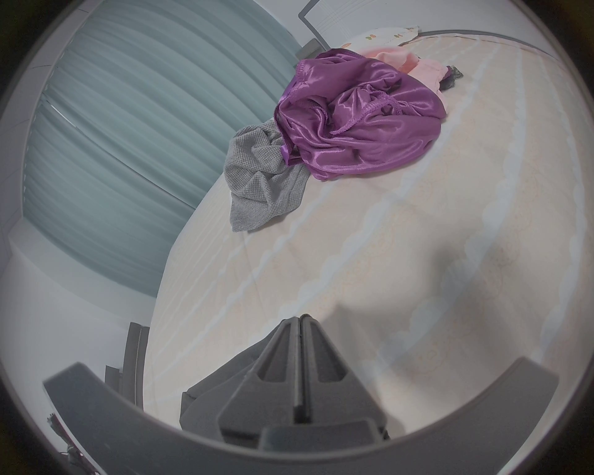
Q: Report the depth difference of the surface at (387, 193) with respect to the surface at (411, 352). I need it in centimeters.
A: ~5.9 cm
Q: How far away does the surface at (358, 107) sit from the point where this was shot, in centimeters?
A: ~11.1 cm
Q: Give me the depth of the surface at (422, 357). I need it in centimeters.
A: ~6.4 cm
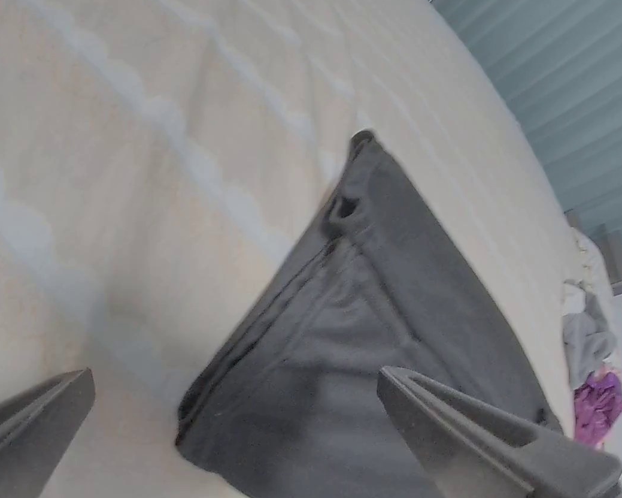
Q: Report the depth difference of the surface at (499, 251) with respect to the surface at (289, 169). I need it in centimeters.
A: ~20.4 cm
Q: How far away does the surface at (291, 388) sit from the point where this was shot, in centimeters?
A: ~12.2 cm
Q: Give me the depth of the surface at (148, 437). I need it in centimeters.
A: ~8.7 cm
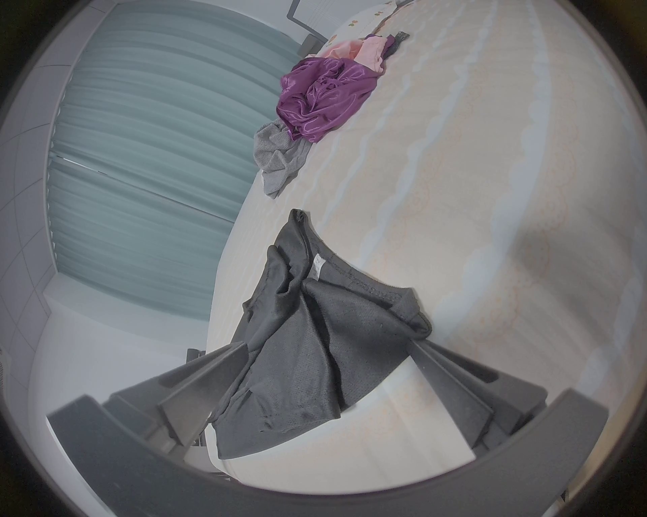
Q: Report the depth difference of the surface at (224, 300) with respect to the surface at (338, 319). I need it in centimeters.
A: ~48.0 cm
Q: How far away does the surface at (279, 295) sit from the point where this was shot, in centimeters?
A: ~14.4 cm
Q: Give me the depth of the surface at (297, 139). I need it in centimeters.
A: ~31.1 cm
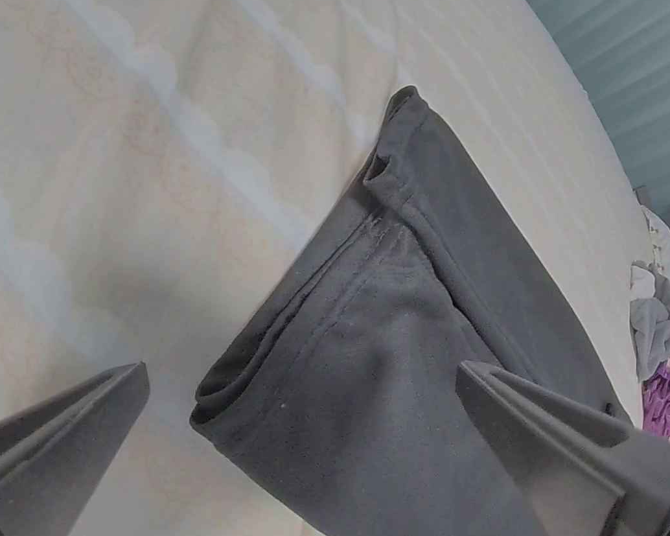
Q: Report the depth difference of the surface at (546, 282) with respect to the surface at (194, 70). I need it in centimeters.
A: ~13.8 cm
Q: How far away does the surface at (398, 358) sit from the point where this was shot, in centimeters?
A: ~14.5 cm
Q: Give me the depth of the surface at (281, 234). I need it in centimeters.
A: ~12.7 cm
